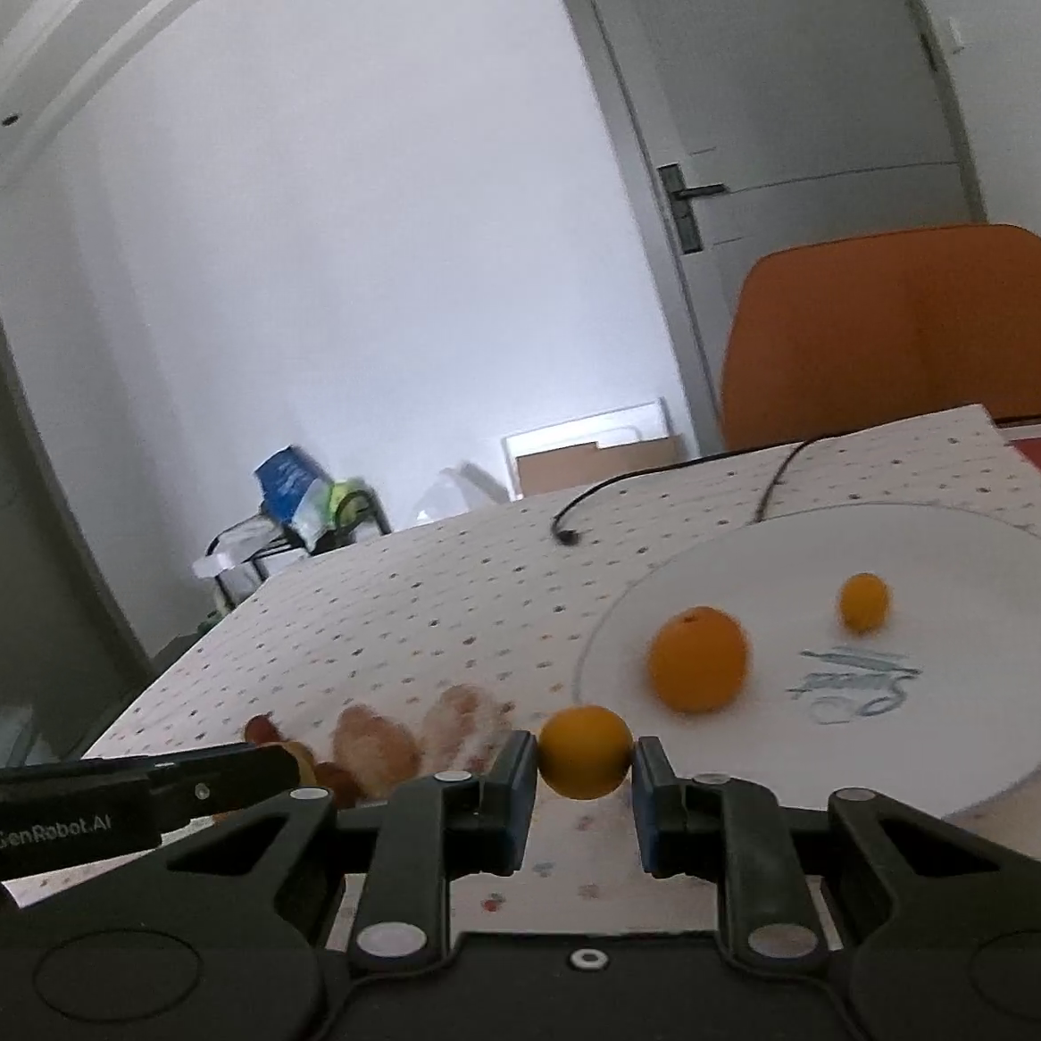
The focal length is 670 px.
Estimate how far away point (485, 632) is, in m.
0.383
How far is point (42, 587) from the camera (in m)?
1.917
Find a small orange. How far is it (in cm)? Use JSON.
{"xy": [586, 753], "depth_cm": 12.4}
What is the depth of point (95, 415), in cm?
193.8
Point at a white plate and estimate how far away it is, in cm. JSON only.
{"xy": [1016, 570], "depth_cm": 23.5}
